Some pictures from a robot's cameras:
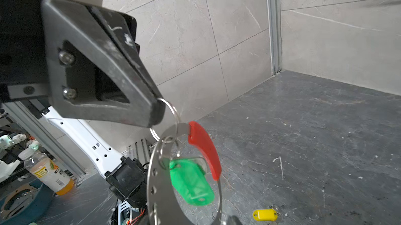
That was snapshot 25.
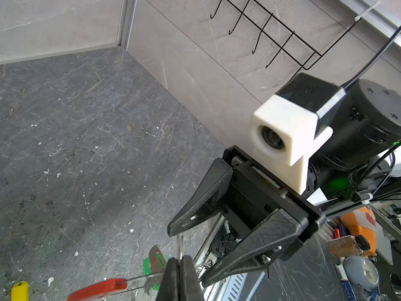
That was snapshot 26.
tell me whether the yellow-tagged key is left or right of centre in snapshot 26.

left

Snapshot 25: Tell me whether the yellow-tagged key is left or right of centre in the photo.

right

